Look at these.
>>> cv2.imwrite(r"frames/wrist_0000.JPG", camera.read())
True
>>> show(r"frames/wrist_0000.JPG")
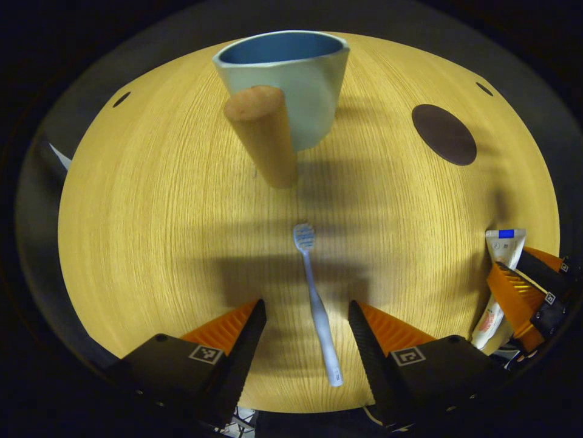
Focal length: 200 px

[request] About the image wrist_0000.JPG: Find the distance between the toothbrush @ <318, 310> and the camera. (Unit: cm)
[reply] 12.4 cm or so.
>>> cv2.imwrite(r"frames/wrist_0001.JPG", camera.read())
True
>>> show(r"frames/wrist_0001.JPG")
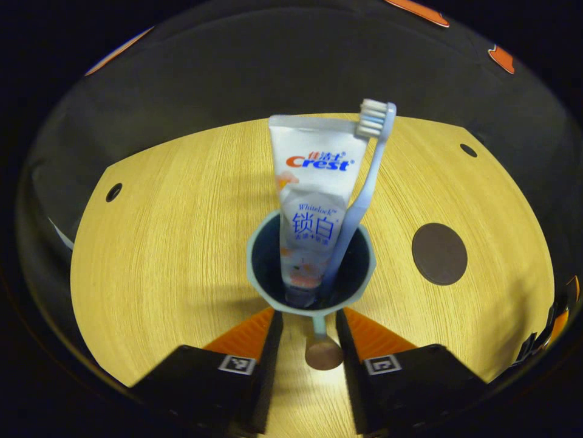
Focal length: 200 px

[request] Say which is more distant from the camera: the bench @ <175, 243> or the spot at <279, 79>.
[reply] The spot at <279, 79> lies farther out.
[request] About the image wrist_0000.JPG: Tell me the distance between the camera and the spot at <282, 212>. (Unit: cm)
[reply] It's 14.4 cm away.
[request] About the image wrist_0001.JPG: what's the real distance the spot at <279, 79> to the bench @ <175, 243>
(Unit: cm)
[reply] 37.9 cm
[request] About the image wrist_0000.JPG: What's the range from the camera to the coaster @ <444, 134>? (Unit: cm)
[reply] 14.2 cm from the camera.
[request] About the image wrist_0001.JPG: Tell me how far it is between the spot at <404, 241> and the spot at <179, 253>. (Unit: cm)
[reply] That's roughly 30.8 cm.
